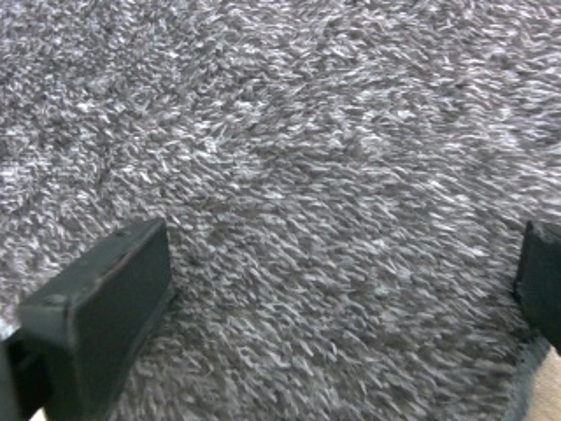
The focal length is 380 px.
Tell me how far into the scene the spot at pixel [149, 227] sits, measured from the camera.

roughly 8.7 cm

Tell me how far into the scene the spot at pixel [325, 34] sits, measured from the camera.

roughly 13.6 cm

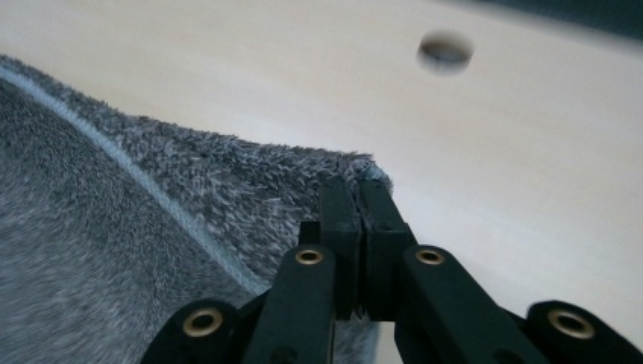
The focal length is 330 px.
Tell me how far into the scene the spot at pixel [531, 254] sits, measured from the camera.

roughly 20.5 cm

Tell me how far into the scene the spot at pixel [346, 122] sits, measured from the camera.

roughly 26.5 cm

